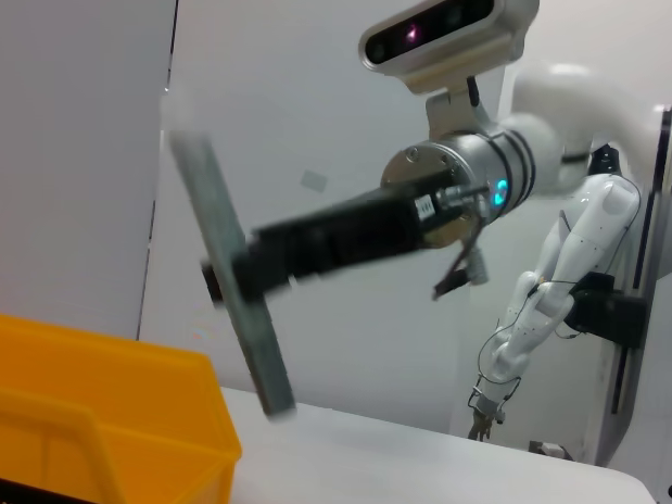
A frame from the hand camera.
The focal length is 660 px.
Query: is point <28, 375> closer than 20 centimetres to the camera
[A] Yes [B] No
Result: B
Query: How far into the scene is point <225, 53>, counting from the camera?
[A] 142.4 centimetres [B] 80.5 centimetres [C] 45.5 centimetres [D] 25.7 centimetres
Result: B
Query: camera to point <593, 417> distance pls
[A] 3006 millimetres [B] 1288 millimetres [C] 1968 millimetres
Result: C
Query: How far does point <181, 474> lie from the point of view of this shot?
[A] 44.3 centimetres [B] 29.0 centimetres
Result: A
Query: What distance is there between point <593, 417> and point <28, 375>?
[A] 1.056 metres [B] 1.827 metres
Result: B
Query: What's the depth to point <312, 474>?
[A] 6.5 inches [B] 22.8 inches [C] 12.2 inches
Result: B
